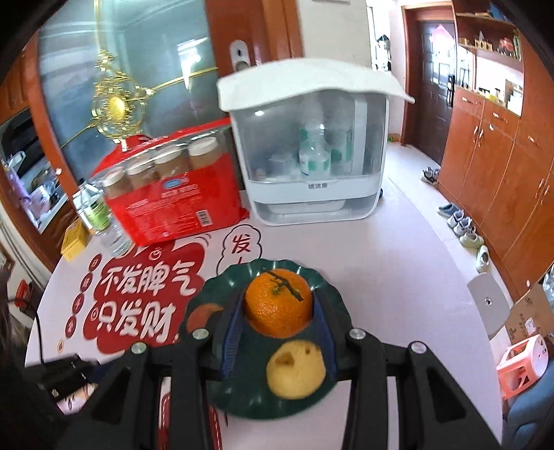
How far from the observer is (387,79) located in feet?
0.81

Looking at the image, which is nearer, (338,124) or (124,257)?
(338,124)

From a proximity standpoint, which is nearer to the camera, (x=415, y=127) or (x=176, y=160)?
(x=176, y=160)

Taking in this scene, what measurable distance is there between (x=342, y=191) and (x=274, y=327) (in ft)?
0.96

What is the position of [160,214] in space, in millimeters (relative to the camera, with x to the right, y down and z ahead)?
(-235, -23, 384)

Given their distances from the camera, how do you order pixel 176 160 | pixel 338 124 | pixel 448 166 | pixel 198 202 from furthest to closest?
1. pixel 448 166
2. pixel 198 202
3. pixel 176 160
4. pixel 338 124

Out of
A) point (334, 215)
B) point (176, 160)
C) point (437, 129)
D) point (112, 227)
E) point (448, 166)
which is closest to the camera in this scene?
point (176, 160)

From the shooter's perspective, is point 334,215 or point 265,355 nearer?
point 265,355

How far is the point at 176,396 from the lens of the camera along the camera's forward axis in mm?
43

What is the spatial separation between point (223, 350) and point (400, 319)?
0.953 feet

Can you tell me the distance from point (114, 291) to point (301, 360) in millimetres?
419

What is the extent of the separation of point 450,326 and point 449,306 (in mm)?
36

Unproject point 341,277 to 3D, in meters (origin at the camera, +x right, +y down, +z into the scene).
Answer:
(0.106, 0.084, 0.327)

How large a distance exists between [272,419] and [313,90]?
0.42 metres

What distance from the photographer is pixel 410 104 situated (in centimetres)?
203.0

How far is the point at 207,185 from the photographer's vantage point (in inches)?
14.57

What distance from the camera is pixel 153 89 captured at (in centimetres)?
37.9

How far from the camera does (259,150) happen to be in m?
0.33

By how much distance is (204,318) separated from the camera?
0.23m

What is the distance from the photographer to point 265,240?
0.41 meters

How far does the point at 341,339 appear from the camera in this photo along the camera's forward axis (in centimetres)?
7.4

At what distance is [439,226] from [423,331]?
1492mm

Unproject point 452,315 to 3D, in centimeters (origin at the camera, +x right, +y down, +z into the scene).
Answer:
(28.6, 14.1, 23.2)
